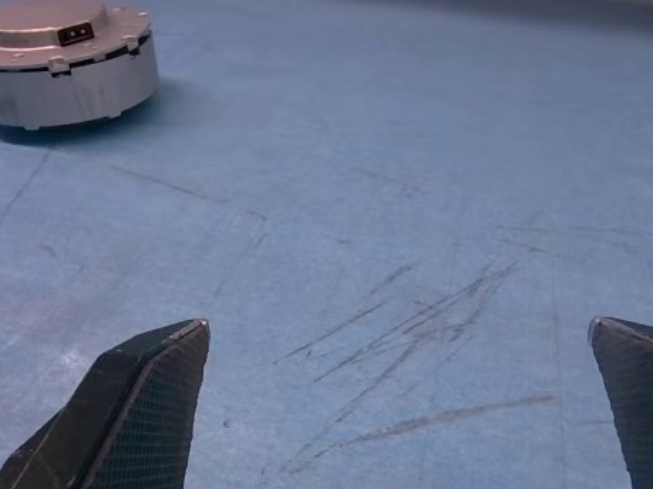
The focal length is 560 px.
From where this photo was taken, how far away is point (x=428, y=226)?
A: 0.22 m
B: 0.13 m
A
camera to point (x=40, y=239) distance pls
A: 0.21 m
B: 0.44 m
A
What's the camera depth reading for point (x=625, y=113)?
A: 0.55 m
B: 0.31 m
B
